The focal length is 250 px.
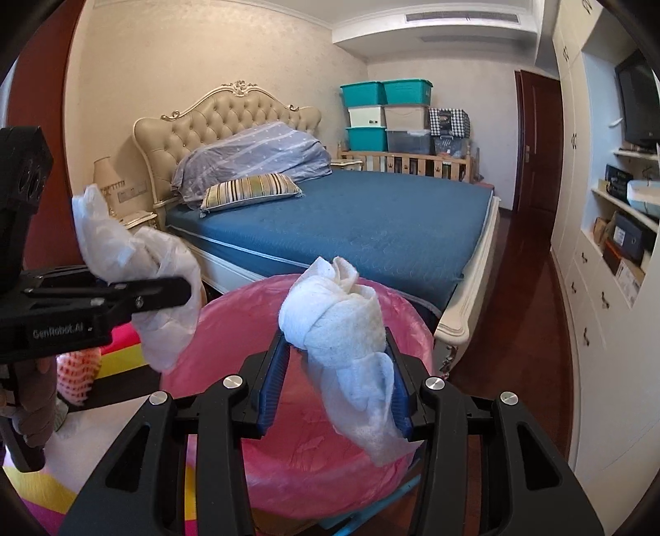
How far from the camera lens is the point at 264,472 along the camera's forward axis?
4.22 inches

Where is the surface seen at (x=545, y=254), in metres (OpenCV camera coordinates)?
(2.157, -0.190, 1.896)

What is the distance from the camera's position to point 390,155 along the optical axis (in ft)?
9.42

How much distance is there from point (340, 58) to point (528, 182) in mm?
3109

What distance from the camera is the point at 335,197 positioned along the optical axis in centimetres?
128.4

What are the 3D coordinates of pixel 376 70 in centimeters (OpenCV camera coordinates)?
(73.5, -331.8, 314.8)

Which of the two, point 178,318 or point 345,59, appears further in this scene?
point 345,59

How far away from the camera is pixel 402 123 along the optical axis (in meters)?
2.62

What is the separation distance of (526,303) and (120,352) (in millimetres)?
1914

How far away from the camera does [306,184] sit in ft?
5.57

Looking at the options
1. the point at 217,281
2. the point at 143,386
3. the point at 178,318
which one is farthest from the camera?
the point at 217,281

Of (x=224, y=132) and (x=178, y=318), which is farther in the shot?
(x=224, y=132)

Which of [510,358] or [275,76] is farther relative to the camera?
[275,76]

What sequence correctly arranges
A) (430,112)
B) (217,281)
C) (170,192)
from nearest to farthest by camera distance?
(217,281), (170,192), (430,112)

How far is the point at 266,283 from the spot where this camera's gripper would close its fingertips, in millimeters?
184

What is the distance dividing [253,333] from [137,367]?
0.492ft

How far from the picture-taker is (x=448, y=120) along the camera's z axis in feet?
7.40

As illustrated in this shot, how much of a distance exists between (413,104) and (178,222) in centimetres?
273.8

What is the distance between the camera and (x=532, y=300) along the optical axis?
1.34 meters

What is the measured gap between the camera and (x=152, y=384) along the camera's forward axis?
0.19 m

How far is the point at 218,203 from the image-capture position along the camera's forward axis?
3.926 feet

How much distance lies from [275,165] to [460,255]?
149.5cm

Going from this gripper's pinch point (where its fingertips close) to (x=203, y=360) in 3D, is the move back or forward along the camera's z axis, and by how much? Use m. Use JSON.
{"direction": "forward", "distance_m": 0.098}

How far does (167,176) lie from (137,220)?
0.48 metres

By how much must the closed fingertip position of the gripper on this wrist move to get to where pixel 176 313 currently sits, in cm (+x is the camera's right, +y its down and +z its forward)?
(-9.4, -1.2, 0.1)

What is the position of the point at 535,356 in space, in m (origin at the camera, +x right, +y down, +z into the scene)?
(1.053, 0.429, 0.951)

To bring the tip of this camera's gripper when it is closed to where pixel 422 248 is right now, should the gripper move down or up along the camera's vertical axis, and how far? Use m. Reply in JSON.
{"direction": "up", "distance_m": 0.106}
